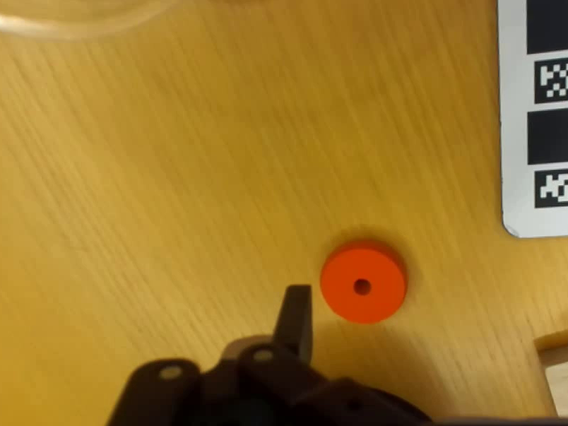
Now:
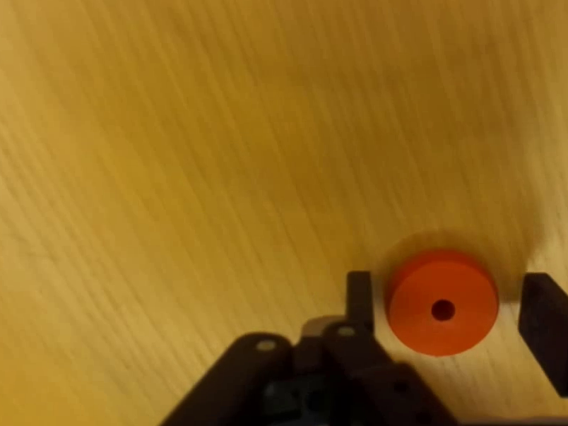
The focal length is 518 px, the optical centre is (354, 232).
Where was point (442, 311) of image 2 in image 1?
[362, 287]
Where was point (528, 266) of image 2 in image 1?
[431, 253]
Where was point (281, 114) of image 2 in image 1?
[236, 142]
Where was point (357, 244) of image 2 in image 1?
[298, 237]
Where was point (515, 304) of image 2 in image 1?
[425, 283]
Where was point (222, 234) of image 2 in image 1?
[201, 231]
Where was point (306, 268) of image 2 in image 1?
[263, 255]
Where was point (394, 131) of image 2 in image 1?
[318, 152]
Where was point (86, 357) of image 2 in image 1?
[111, 324]
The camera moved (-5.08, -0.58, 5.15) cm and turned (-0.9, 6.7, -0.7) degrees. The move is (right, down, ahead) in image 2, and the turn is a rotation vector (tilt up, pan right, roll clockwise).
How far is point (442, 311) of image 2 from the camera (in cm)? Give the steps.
Same point in image 1: (362, 287)
Lens distortion: small
Without the rotation = (362, 287) rotated by (0.9, -6.7, 0.7) degrees = (301, 279)
Shift in x = 301 - 442 = -141 px
Pixels from centre = 301 - 354 = -53 px
Depth = (focal length · move right - pixels from centre · move ahead) / shift = (518 · (-5.08) - (-53) · 5.15) / (-141) = (-2631.44 - (-272.95)) / (-141) = -2358.49 / (-141) = 16.7 cm
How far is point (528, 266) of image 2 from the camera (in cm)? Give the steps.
Same point in image 1: (431, 253)
Lens distortion: small
Without the rotation = (431, 253) rotated by (0.9, -6.7, 0.7) degrees = (370, 245)
Shift in x = 370 - 528 = -158 px
Pixels from centre = 370 - 354 = 16 px
Depth = (focal length · move right - pixels from centre · move ahead) / shift = (518 · (-5.08) - 16 · 5.15) / (-158) = (-2631.44 - 82.4) / (-158) = -2713.84 / (-158) = 17.2 cm
